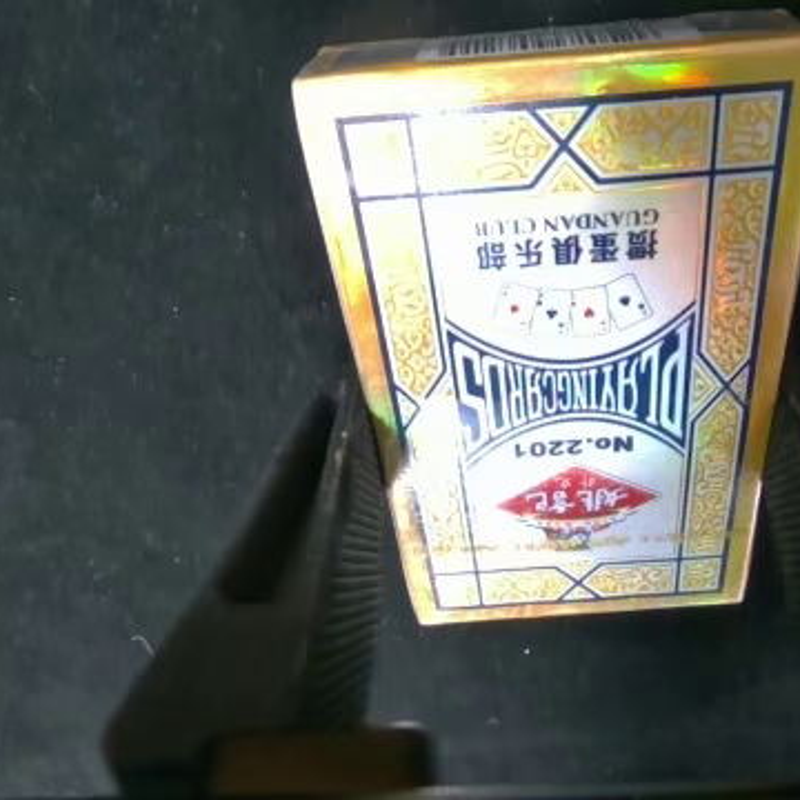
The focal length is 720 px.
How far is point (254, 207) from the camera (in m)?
0.104
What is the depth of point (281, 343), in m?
0.117
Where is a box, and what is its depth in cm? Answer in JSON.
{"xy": [561, 170], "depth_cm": 8.8}
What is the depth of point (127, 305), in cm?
11.3
